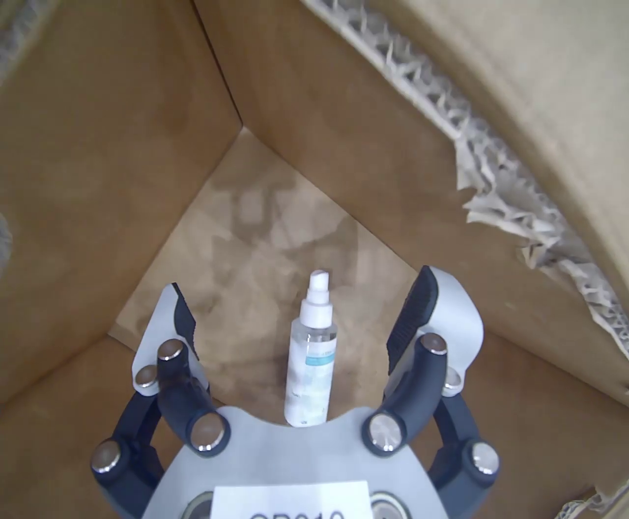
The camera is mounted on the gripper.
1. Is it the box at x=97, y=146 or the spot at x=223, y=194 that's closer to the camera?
the box at x=97, y=146
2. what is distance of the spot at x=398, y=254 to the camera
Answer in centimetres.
21.3 centimetres
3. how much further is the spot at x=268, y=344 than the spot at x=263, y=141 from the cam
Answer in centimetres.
3.6 centimetres
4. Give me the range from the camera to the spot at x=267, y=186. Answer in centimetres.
19.8 centimetres
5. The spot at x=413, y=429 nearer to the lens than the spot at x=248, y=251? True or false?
true
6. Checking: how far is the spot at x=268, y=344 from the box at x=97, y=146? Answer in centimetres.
19.1 centimetres
